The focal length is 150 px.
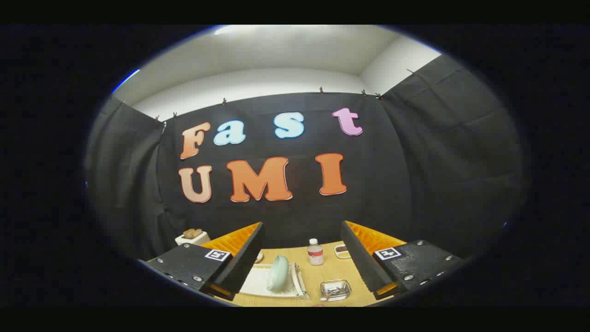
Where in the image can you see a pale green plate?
(278, 273)

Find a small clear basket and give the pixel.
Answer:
(336, 289)

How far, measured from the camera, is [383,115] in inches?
35.15

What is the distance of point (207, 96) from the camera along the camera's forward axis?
0.936 m

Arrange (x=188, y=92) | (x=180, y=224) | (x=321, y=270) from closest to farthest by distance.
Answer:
(x=321, y=270), (x=180, y=224), (x=188, y=92)

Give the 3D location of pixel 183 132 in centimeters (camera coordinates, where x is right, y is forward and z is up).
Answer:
(-81.4, 80.2, 32.0)

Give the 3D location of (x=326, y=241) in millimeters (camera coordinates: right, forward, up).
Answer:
(162, 805, -478)

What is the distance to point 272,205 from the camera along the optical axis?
80.6 cm

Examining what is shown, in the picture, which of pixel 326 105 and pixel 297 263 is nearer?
pixel 297 263

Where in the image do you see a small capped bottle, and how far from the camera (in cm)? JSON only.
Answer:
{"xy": [316, 252], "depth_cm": 50.4}

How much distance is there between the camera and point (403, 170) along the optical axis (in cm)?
83.4

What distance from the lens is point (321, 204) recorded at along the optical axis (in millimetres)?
826

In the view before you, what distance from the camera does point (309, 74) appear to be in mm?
1085

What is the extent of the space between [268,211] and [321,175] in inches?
14.70

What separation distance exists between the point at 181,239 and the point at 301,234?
664 mm

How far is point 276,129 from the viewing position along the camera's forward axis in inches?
33.17

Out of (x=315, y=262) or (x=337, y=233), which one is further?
(x=337, y=233)

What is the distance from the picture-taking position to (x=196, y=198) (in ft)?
2.555

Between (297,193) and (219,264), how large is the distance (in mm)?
762

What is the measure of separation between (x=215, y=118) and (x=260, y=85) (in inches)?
19.35
